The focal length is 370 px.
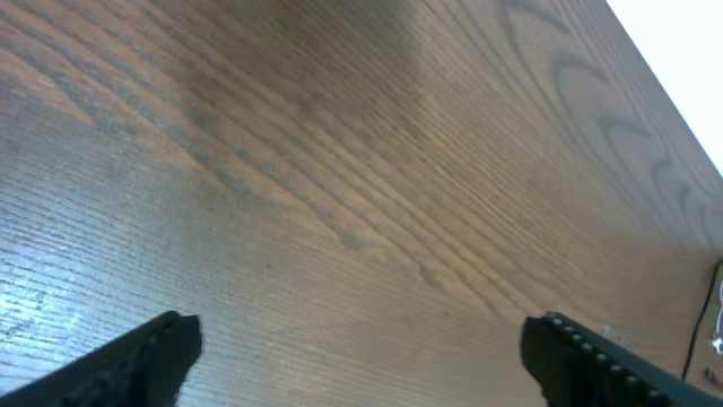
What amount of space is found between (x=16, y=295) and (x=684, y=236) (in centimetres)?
74.1

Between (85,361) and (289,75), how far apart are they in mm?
203

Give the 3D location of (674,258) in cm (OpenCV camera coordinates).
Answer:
(45.5, 8.0, 53.2)

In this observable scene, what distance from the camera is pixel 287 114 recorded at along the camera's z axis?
238mm

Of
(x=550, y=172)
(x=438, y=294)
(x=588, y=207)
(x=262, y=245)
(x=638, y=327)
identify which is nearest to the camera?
(x=262, y=245)

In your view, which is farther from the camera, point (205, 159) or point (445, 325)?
point (445, 325)

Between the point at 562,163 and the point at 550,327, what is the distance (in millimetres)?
340

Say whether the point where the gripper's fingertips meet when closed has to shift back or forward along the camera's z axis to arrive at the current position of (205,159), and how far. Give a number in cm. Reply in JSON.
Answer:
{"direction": "forward", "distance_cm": 12.3}

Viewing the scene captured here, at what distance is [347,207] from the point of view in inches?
10.52

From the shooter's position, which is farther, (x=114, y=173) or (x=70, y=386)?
(x=114, y=173)

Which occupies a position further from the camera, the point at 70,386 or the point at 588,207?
the point at 588,207

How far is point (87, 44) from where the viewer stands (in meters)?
0.18

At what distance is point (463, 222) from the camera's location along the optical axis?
1.061 feet

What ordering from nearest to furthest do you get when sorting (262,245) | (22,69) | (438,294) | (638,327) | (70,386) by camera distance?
(70,386) → (22,69) → (262,245) → (438,294) → (638,327)

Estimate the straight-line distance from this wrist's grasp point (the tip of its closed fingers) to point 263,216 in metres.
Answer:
0.16

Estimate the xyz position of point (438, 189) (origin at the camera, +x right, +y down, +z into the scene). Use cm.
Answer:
(6.2, -1.2, 30.6)

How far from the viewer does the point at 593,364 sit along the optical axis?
0.07 meters

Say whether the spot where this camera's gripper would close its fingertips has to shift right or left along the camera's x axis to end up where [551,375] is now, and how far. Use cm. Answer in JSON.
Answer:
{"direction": "right", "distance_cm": 4.8}

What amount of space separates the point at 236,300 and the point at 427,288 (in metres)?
0.16

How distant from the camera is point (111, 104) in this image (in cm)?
19.3

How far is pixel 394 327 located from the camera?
0.30 m

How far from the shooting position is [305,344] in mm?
263

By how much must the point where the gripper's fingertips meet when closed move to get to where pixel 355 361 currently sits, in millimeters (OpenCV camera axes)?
(-6, 89, 190)

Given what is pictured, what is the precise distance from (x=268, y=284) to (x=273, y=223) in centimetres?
4.1

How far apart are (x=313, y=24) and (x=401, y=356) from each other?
263mm

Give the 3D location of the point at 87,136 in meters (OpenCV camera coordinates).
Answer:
(-0.145, -0.035, 0.190)

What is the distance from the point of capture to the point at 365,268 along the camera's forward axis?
280mm
